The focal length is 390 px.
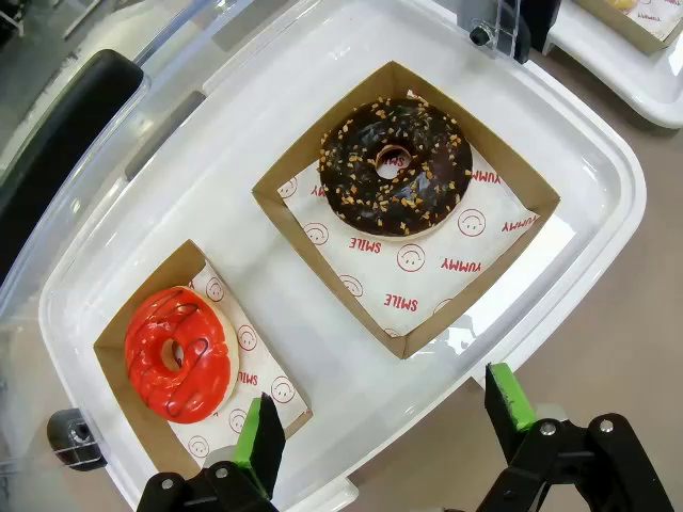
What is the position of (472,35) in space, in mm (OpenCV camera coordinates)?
(93, -159, 231)

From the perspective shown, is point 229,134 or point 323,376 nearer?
point 323,376

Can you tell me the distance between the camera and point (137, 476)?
0.808 ft

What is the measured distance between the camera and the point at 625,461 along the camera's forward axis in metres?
0.064

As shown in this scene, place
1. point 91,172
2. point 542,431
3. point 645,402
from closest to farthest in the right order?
1. point 542,431
2. point 645,402
3. point 91,172

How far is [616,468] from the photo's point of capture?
64 millimetres

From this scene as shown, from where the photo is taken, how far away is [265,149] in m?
0.278

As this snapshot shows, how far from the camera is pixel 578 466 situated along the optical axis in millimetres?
77

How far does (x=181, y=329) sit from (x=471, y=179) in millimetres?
207

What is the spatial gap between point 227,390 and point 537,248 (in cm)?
22.3

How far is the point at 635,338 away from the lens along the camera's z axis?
0.204 metres

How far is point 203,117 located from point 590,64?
11.80 inches

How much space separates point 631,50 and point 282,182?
0.302m

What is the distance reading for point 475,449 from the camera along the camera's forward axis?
220mm

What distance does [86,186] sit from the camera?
0.282 metres

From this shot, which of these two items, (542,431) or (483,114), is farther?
(483,114)

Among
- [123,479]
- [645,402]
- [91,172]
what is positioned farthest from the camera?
[91,172]

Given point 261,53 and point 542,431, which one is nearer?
point 542,431

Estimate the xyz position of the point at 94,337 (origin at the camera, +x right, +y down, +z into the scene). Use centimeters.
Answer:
(-21.8, 6.8, 29.0)

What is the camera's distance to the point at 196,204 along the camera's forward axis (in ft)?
0.935

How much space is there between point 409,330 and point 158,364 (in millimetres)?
173

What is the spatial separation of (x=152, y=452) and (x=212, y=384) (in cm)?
8.3

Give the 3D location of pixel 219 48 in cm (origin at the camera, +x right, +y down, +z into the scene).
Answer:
(-9.8, -17.2, 27.1)
